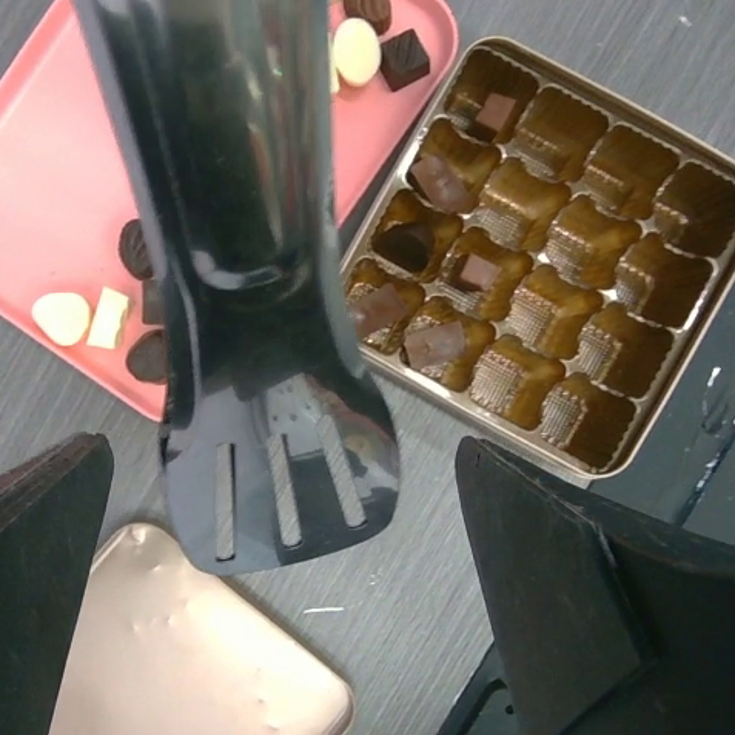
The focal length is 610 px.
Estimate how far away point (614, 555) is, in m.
0.079
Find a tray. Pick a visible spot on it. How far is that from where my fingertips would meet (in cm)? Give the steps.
Where the fingertips would meet: at (281, 447), depth ≈ 14.9 cm
Tray: at (618, 227), depth ≈ 33.4 cm
Forward = object depth − fingertip depth = 33.4 − 14.9 = 18.5 cm
Right of the fingertips ≈ 18.3 cm
Down from the fingertips ≈ -10.0 cm
Total distance = √(forward² + right² + down²) = √(18.5² + 18.3² + (-10.0)²) = 27.9 cm
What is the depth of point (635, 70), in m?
0.372
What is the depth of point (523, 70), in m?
0.320
